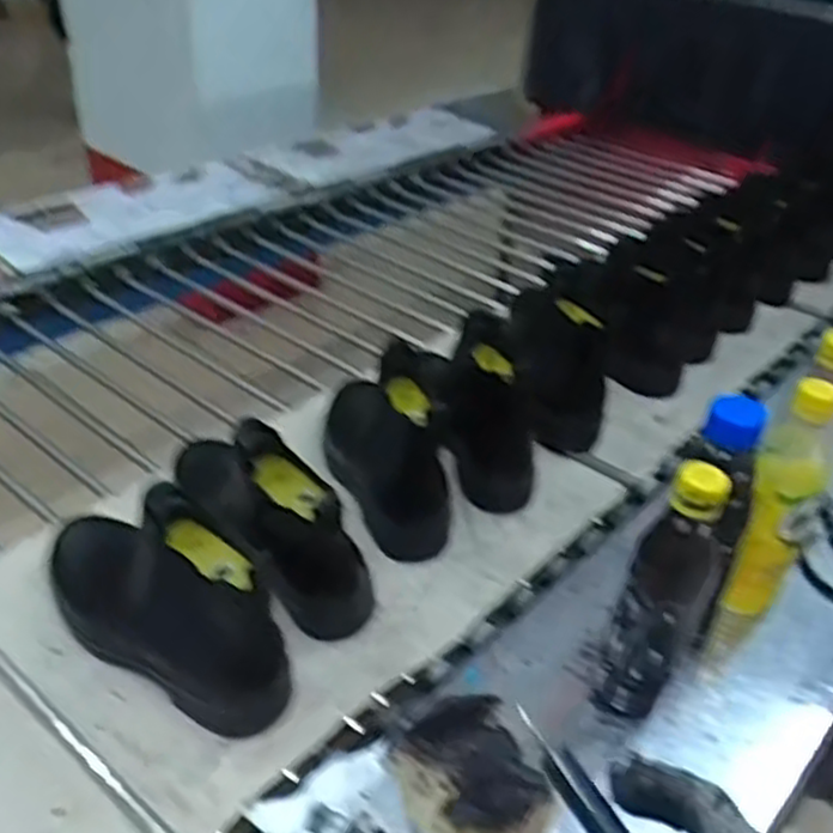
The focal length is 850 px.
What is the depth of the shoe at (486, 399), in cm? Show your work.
Opposite edges: (468, 313), (516, 511)
Real size parallel to the image plane: about 20.1 cm
Size in the image = sqrt((516 - 468)^2 + (511 - 313)^2) = 204 px
Distance from the camera = focal length * real size / size in the image = 850 * 20.1 / 204 = 83.8 cm
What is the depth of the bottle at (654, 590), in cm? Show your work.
Opposite edges: (713, 465), (618, 716)
Real size parallel to the image plane: about 19.1 cm
Size in the image = sqrt((713 - 618)^2 + (716 - 465)^2) = 268 px
Distance from the camera = focal length * real size / size in the image = 850 * 19.1 / 268 = 60.6 cm
